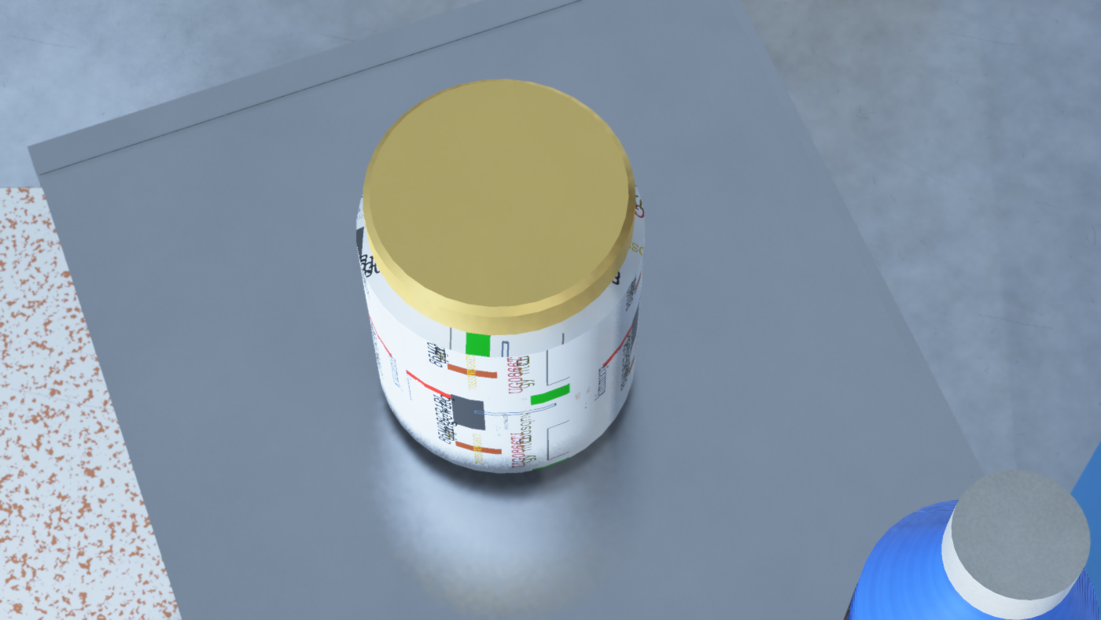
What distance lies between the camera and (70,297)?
1.46 meters

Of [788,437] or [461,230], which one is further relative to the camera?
[788,437]

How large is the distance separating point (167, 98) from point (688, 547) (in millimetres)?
1951

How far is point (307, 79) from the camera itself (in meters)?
0.72

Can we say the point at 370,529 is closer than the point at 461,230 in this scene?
No

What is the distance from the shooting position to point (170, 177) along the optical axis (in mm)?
705

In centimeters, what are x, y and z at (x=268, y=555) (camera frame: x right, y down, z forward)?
(-8.5, 7.4, 64.6)

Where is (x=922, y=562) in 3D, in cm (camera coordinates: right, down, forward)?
(8.5, 5.8, 49.1)

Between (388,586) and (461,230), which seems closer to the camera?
(461,230)

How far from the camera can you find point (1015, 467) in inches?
90.48

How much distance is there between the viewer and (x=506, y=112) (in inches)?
23.19

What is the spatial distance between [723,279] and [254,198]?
15.5 cm

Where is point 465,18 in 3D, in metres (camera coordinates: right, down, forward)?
(-0.029, -0.099, 0.732)

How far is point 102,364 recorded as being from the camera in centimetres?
67.4

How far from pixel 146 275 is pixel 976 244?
6.025ft

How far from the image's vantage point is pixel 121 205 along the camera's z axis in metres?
0.70

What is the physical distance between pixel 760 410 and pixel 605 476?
53mm

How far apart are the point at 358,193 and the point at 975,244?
1802 mm

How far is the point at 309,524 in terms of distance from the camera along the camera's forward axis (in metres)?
0.65

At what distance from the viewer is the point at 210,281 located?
0.69 meters

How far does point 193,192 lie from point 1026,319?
1.79m
